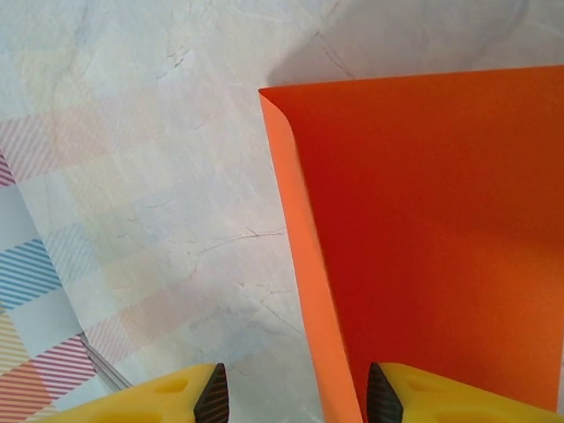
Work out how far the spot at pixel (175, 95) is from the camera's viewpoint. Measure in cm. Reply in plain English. Depth: 19.5 centimetres.
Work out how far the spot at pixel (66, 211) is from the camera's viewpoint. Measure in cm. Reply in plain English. Depth: 43.8 centimetres.
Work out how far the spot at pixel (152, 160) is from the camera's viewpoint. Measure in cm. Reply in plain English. Depth: 23.9 centimetres.
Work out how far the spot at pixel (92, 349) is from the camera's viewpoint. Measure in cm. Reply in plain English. Depth: 66.4 centimetres.
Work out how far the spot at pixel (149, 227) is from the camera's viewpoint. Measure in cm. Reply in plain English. Depth: 28.3 centimetres.
